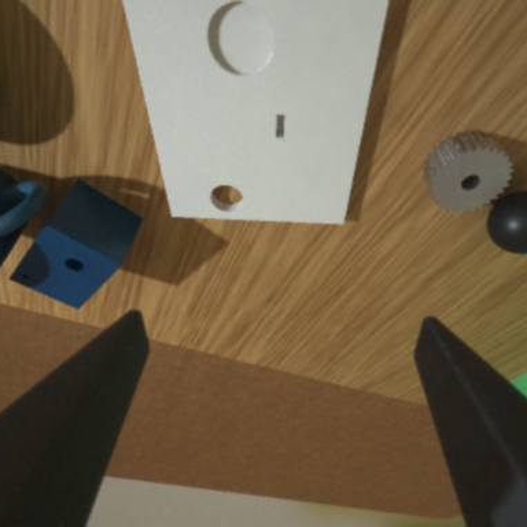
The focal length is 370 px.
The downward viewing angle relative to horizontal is 43°.
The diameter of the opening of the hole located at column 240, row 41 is 0.034m.
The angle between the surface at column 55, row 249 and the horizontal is 0°.
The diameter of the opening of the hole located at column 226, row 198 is 0.023m.
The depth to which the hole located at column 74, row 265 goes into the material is 0.007m.
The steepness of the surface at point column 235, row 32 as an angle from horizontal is 0°.
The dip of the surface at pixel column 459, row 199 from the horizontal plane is 0°.
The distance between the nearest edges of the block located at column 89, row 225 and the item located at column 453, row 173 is 0.205m.
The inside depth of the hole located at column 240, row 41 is 0.004m.
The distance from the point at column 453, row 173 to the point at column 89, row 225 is 0.234m.
